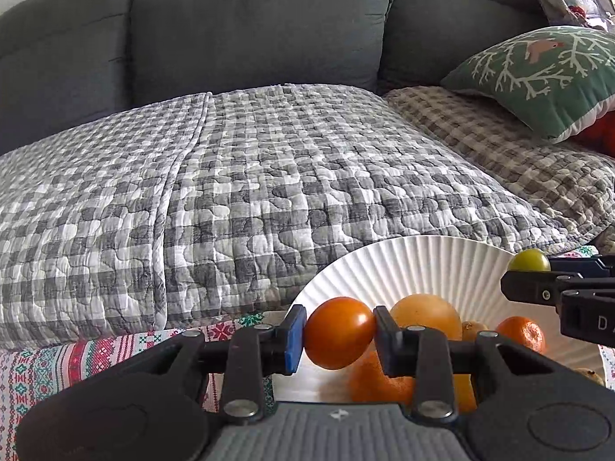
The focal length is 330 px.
Looking through the camera, the orange tomato at pixel (339, 333) is about 129 millimeters away.
The camera's distance to the grey checked quilt at pixel (260, 182) comes out to 279 millimeters.
The orange tomato at pixel (339, 333) measures 28 millimeters across.
The green cushion at pixel (552, 76) and the white ribbed plate at pixel (419, 264) sit about 351 millimeters from each other.
When the dark grey sofa at pixel (260, 19) and the green cushion at pixel (552, 76) are compared by distance to the camera, the closer is the green cushion.
